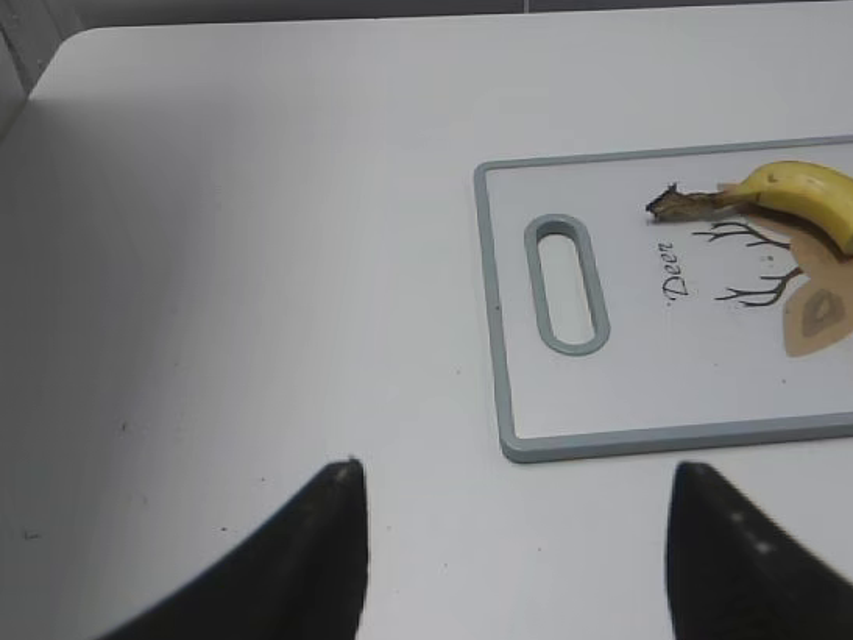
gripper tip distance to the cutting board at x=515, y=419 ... 10.7 inches
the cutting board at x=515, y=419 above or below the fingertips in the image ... above
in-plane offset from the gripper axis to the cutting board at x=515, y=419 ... right: 0.1 inches / down: 4.5 inches
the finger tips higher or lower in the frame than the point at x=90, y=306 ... lower
